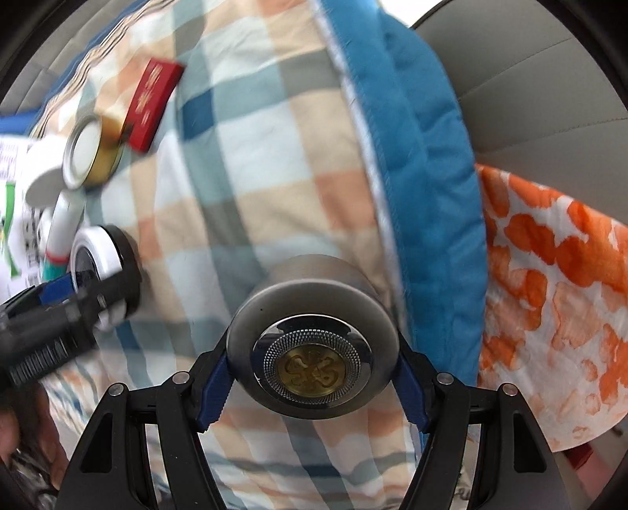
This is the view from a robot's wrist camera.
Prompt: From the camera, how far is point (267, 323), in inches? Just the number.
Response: 3.3

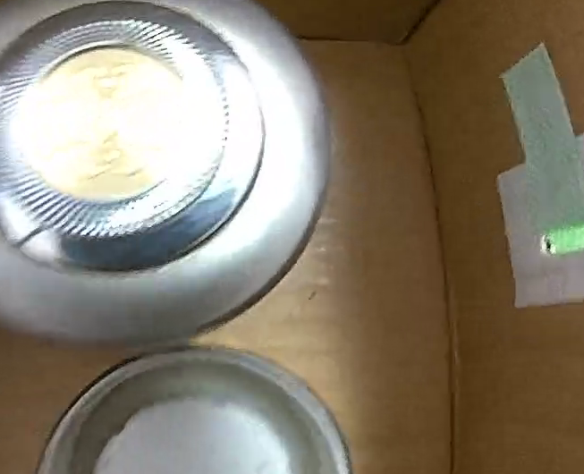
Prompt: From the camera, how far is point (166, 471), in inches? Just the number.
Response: 3.6

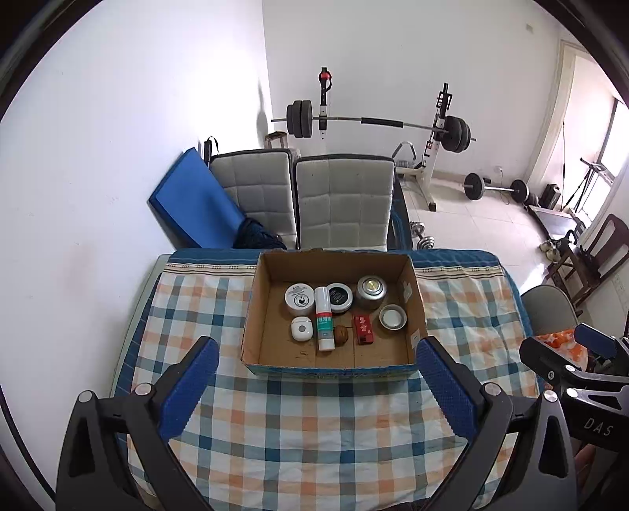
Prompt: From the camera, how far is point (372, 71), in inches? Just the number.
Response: 56.7

